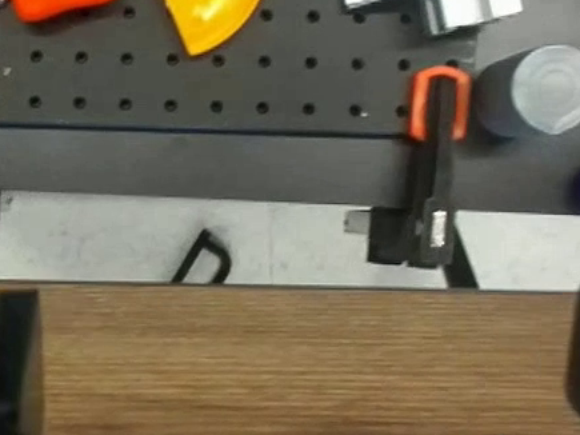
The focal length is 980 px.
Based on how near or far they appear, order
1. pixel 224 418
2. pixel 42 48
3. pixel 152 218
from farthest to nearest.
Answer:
1. pixel 152 218
2. pixel 224 418
3. pixel 42 48

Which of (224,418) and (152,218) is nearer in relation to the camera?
(224,418)

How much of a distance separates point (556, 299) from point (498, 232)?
0.71 metres

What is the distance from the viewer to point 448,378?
0.60 metres

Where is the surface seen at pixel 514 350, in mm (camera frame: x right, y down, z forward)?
(129, 78, 604)

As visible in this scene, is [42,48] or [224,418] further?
[224,418]

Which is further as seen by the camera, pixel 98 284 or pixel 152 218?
pixel 152 218

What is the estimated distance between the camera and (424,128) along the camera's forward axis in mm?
561

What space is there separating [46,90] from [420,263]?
0.23 m

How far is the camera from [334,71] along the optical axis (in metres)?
0.56

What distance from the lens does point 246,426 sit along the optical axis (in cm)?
59.0

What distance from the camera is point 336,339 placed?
0.59 m

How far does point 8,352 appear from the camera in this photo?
0.13 metres

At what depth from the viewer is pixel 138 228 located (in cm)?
126.4

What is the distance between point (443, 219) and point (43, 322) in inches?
9.45

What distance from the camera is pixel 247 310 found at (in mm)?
589

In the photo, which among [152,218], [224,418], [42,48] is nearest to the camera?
[42,48]

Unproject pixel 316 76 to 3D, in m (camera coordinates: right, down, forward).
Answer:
(0.013, -0.079, 0.560)

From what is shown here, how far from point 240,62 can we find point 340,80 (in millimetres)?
57

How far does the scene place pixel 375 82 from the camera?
22.17 inches

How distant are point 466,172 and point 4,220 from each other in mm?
815

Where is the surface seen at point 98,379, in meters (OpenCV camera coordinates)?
(-0.116, 0.098, 0.580)
